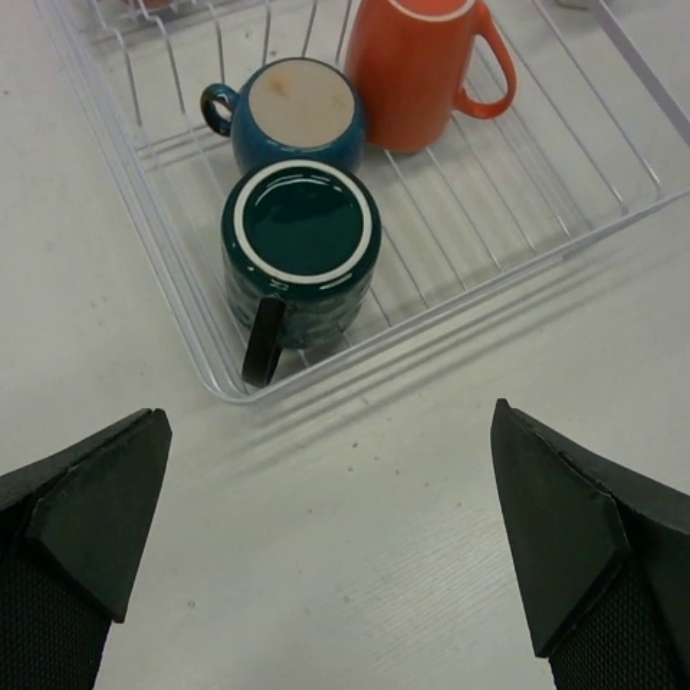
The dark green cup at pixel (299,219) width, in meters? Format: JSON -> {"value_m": 0.076}
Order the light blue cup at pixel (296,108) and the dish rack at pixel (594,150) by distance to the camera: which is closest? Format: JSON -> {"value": "light blue cup"}
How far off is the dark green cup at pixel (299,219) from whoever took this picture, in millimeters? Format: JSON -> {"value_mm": 283}
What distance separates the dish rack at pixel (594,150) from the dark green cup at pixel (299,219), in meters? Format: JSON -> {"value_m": 0.288}
